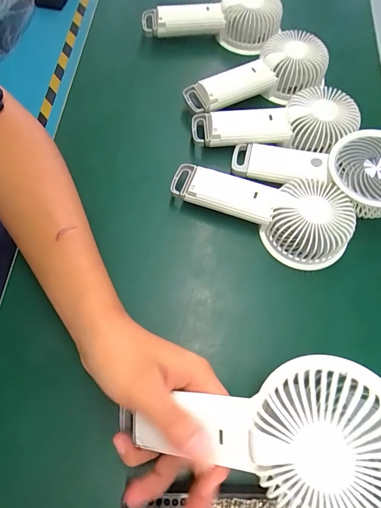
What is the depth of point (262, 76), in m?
0.37
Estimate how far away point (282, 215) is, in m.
0.31
